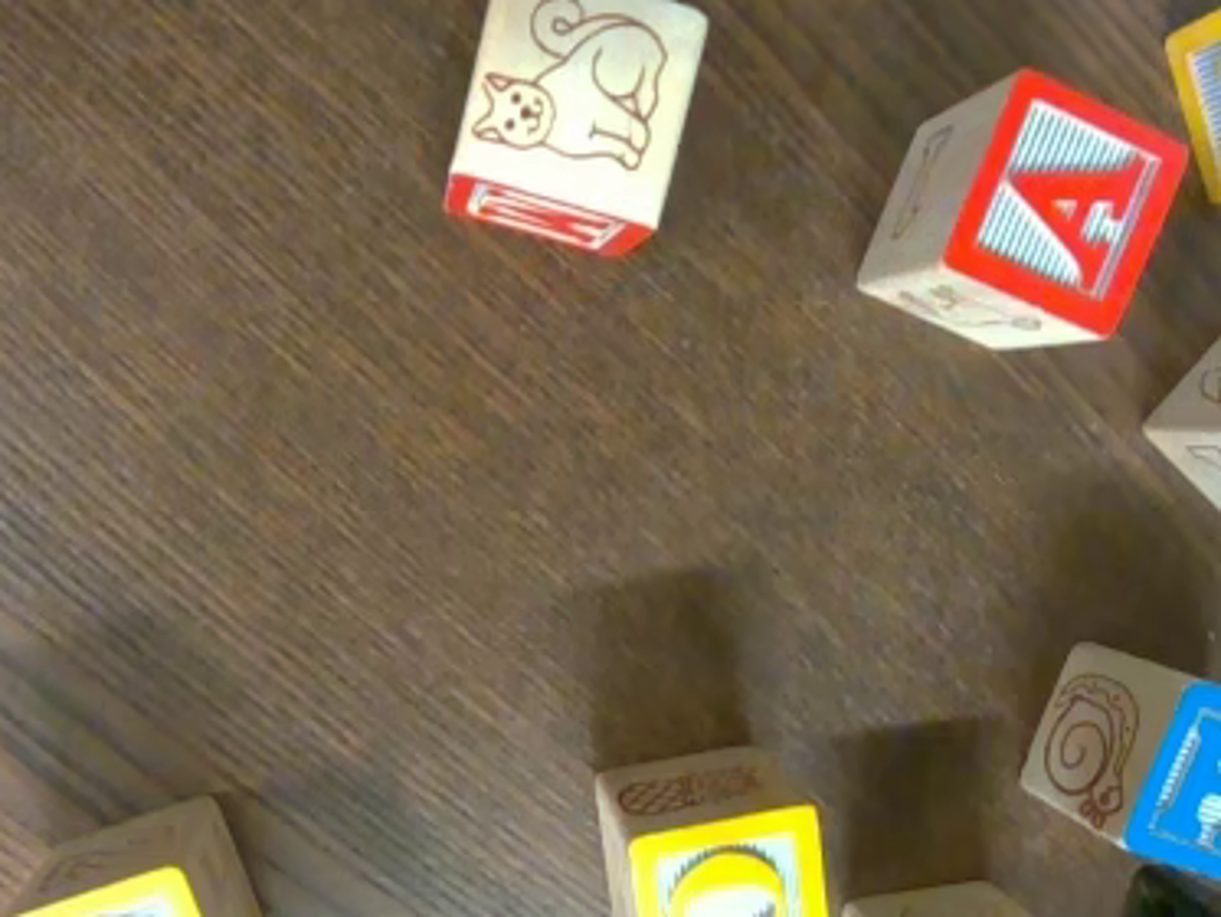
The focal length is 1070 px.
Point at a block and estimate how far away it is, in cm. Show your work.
Pixel: (1026, 214)
Endpoints: (906, 163), (1143, 267)
Apparent size = sqrt((1143 - 906)^2 + (267 - 163)^2) = 259 px
Physical size ≈ 4.2 cm
Distance from the camera = focal length * physical size / apparent size = 1070 * 4.2 / 259 = 17.4 cm
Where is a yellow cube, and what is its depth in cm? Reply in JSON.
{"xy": [711, 853], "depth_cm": 16.5}
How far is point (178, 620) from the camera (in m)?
0.184
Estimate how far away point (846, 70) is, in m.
0.184
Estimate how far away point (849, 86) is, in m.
0.184
